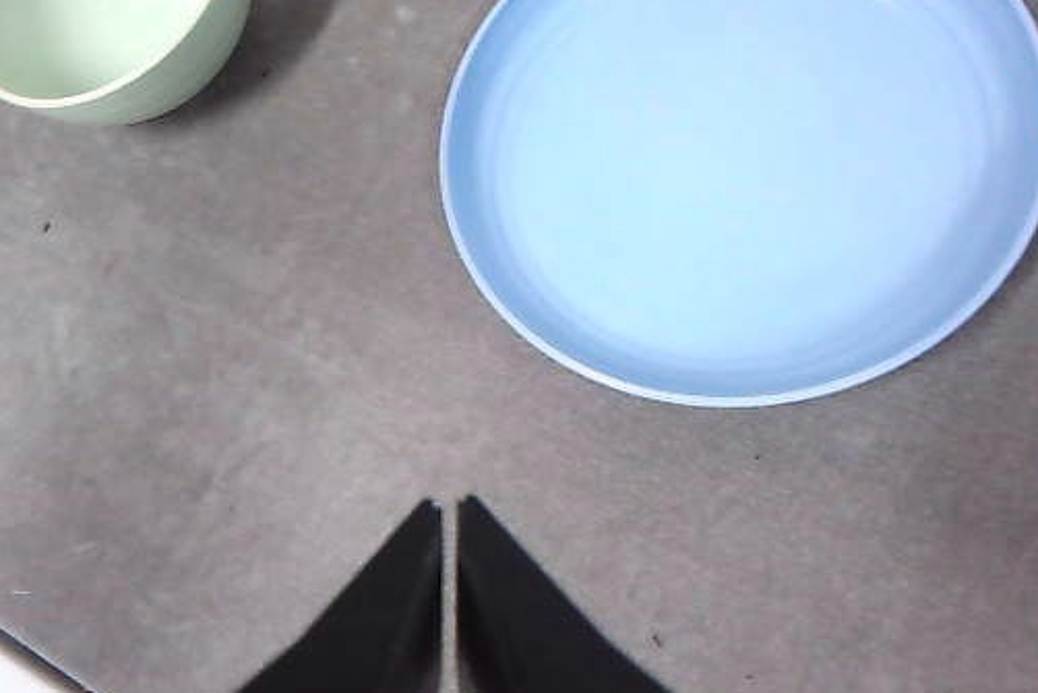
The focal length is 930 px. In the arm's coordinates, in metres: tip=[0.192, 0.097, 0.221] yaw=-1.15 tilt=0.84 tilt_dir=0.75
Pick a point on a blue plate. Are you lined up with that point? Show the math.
Blue plate: at (751, 123)
Where the gripper would land, going straight down: (657, 639)
Error right in the picture: about 0.050 m
Error up in the picture: about 0.175 m
Picture right, in the arm's axes = (cos(yaw), sin(yaw)) = (cos(-1.15), sin(-1.15)) = (0.408, -0.913)
Picture up, in the arm's axes = (-sin(yaw), cos(yaw)) = (0.913, 0.408)
Move = error right * picture right + error up * picture up = 0.050 * (0.408, -0.913) + 0.175 * (0.913, 0.408) = (0.180, 0.026) m
New position = tip + move = (0.192, 0.097) + (0.180, 0.026) = (0.372, 0.123) m
Distance to move = sqrt(0.180^2 + 0.026^2) = 0.182 m
Lined up (within 0.02 m)? 0.182 >= 0.02, so no
